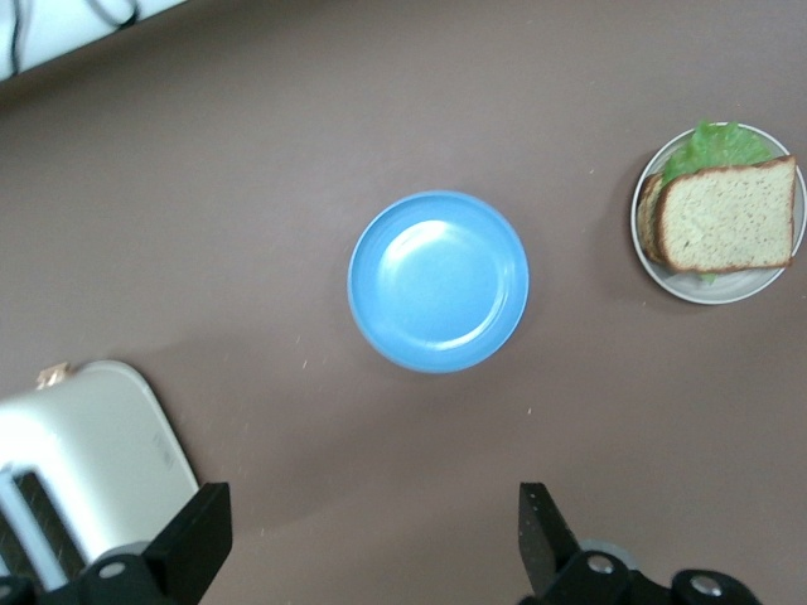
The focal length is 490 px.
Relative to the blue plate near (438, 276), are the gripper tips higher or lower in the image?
In the image, the gripper tips appear lower than the blue plate near (438, 276).

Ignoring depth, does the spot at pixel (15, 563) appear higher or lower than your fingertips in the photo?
The spot at pixel (15, 563) is lower in the photo.

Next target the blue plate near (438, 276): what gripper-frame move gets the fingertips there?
For the tool tip to get to the blue plate, move it 0.044 m right, 0.063 m up and 0.395 m forward.

